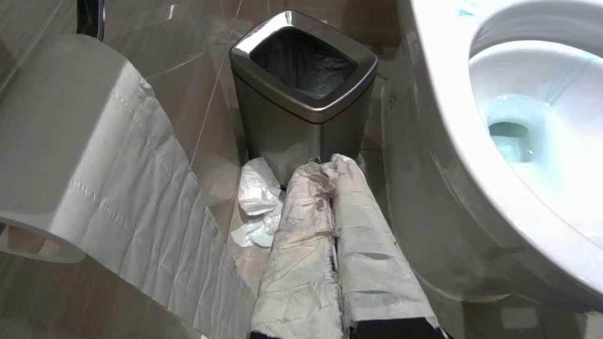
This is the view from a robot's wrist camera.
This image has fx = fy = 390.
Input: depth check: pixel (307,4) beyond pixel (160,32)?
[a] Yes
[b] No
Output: a
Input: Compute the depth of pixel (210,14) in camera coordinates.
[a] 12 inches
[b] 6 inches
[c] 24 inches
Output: c
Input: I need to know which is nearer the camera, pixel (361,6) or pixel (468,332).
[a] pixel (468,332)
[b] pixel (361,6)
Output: a
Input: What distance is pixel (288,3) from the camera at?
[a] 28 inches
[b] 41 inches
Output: b
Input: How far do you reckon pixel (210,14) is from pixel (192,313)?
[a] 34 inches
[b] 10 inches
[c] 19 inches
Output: c
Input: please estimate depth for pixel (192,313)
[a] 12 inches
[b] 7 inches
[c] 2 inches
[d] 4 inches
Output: a
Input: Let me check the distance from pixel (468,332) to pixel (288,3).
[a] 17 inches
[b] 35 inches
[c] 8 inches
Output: b
